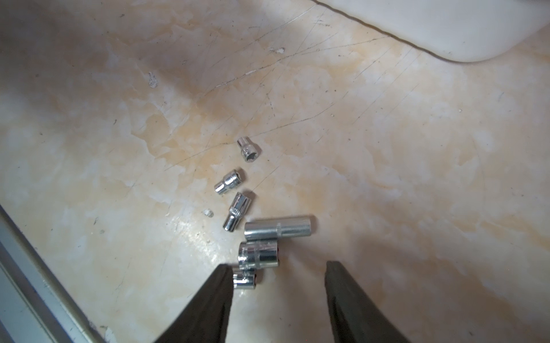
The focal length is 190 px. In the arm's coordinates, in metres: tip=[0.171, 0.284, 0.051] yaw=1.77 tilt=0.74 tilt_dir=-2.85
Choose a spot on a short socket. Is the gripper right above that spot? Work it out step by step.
Short socket: at (232, 180)
Spot straight below the gripper: (282, 263)
Error right in the image ≈ -0.036 m
Error up in the image ≈ 0.054 m
Image right, in the arm's axes = (cos(yaw), sin(yaw)) = (cos(1.77), sin(1.77)) = (-0.198, 0.980)
Image up, in the arm's axes = (-sin(yaw), cos(yaw)) = (-0.980, -0.198)
Move = error right · image right + error up · image up = -0.036 · (-0.198, 0.980) + 0.054 · (-0.980, -0.198) = (-0.046, -0.046) m
Target = tip + move = (0.171, 0.284) + (-0.046, -0.046) = (0.125, 0.238) m
Distance to move = √((-0.046)² + (-0.046)²) = 0.065 m
Lined up (within 0.02 m)? 0.065 ≥ 0.02, so no
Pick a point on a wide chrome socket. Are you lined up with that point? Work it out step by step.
Wide chrome socket: at (258, 253)
Spot straight below the gripper: (282, 263)
Error right in the image ≈ -0.015 m
Error up in the image ≈ 0.008 m
Image right, in the arm's axes = (cos(yaw), sin(yaw)) = (cos(1.77), sin(1.77)) = (-0.198, 0.980)
Image up, in the arm's axes = (-sin(yaw), cos(yaw)) = (-0.980, -0.198)
Move = error right · image right + error up · image up = -0.015 · (-0.198, 0.980) + 0.008 · (-0.980, -0.198) = (-0.005, -0.016) m
Target = tip + move = (0.171, 0.284) + (-0.005, -0.016) = (0.166, 0.268) m
Distance to move = √((-0.005)² + (-0.016)²) = 0.017 m
Lined up (within 0.02 m)? 0.017 < 0.02, so yes
